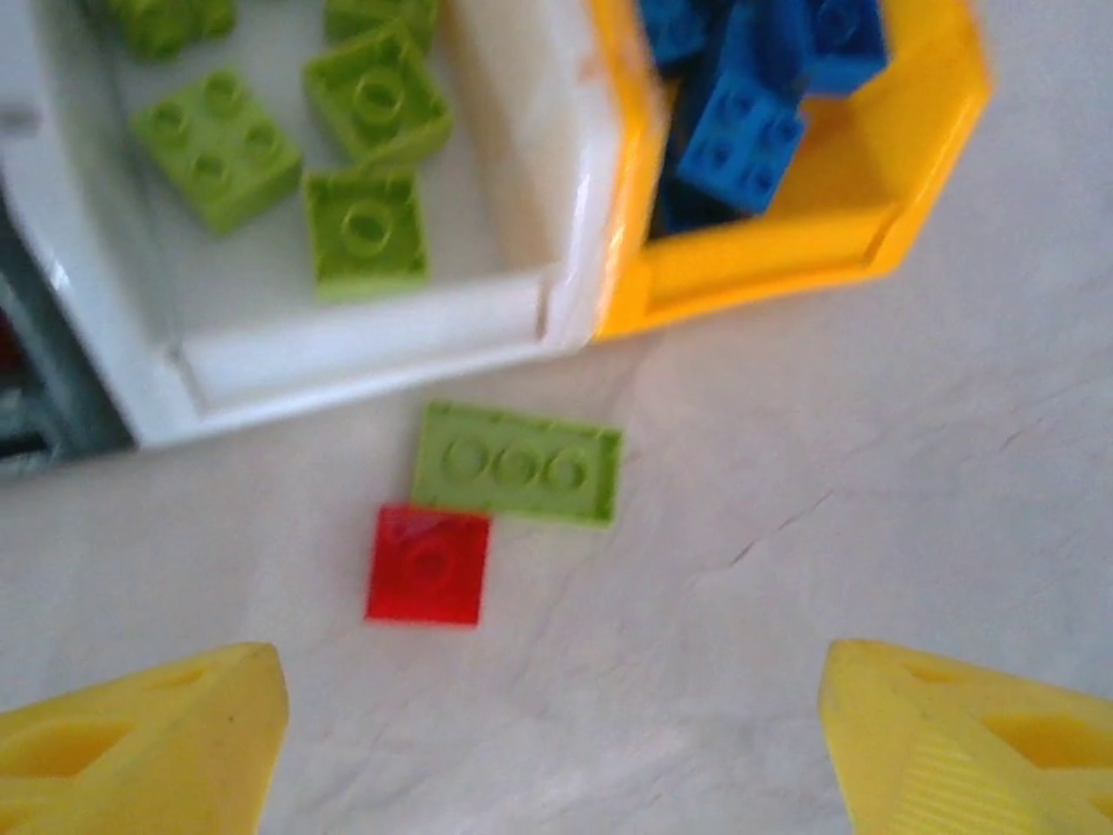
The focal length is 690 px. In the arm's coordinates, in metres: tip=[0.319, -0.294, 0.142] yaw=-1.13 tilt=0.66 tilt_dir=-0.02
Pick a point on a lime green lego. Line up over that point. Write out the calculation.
Lime green lego: at (211, 138)
Spot straight below the gripper: (428, 592)
Error right in the image ≈ -0.061 m
Error up in the image ≈ 0.121 m
Image right, in the arm's axes = (cos(yaw), sin(yaw)) = (cos(-1.13), sin(-1.13)) = (0.427, -0.904)
Image up, in the arm's axes = (-sin(yaw), cos(yaw)) = (0.904, 0.427)
Move = error right * image right + error up * image up = -0.061 * (0.427, -0.904) + 0.121 * (0.904, 0.427) = (0.083, 0.107) m
New position = tip + move = (0.319, -0.294) + (0.083, 0.107) = (0.402, -0.187) m
Distance to move = sqrt(0.083^2 + 0.107^2) = 0.135 m
Lined up to begin with (within 0.02 m)? 0.135 >= 0.02, so no
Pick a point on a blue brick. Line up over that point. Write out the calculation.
Blue brick: at (821, 44)
Spot straight below the gripper: (428, 592)
Error right in the image ≈ 0.106 m
Error up in the image ≈ 0.160 m
Image right, in the arm's axes = (cos(yaw), sin(yaw)) = (cos(-1.13), sin(-1.13)) = (0.427, -0.904)
Image up, in the arm's axes = (-sin(yaw), cos(yaw)) = (0.904, 0.427)
Move = error right * image right + error up * image up = 0.106 * (0.427, -0.904) + 0.160 * (0.904, 0.427) = (0.190, -0.028) m
New position = tip + move = (0.319, -0.294) + (0.190, -0.028) = (0.509, -0.322) m
Distance to move = sqrt(0.190^2 + (-0.028)^2) = 0.192 m
Lined up to begin with (within 0.02 m)? 0.192 >= 0.02, so no
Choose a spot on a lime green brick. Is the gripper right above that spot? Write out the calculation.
Lime green brick: at (373, 91)
Spot straight below the gripper: (428, 592)
Error right in the image ≈ -0.020 m
Error up in the image ≈ 0.142 m
Image right, in the arm's axes = (cos(yaw), sin(yaw)) = (cos(-1.13), sin(-1.13)) = (0.427, -0.904)
Image up, in the arm's axes = (-sin(yaw), cos(yaw)) = (0.904, 0.427)
Move = error right * image right + error up * image up = -0.020 * (0.427, -0.904) + 0.142 * (0.904, 0.427) = (0.120, 0.079) m
New position = tip + move = (0.319, -0.294) + (0.120, 0.079) = (0.439, -0.215) m
Distance to move = sqrt(0.120^2 + 0.079^2) = 0.144 m
Lined up (within 0.02 m)? 0.144 >= 0.02, so no
